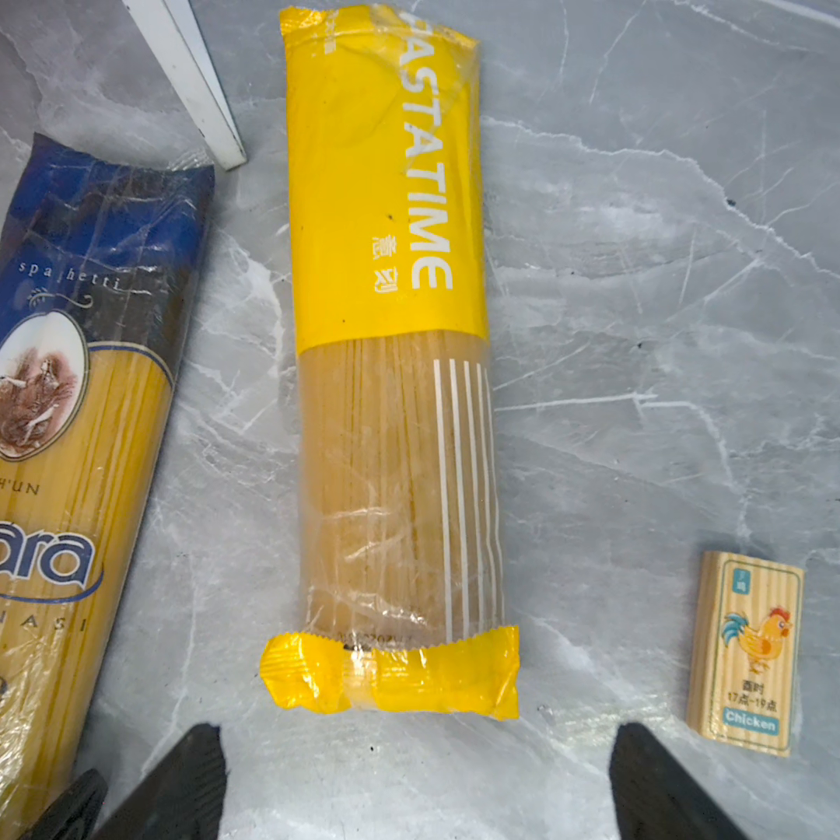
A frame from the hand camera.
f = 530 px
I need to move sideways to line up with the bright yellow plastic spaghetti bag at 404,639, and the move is 0.5 cm left.
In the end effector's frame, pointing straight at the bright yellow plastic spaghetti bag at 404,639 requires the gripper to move down.
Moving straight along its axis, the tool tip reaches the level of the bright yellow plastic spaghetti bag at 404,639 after 6.2 cm.
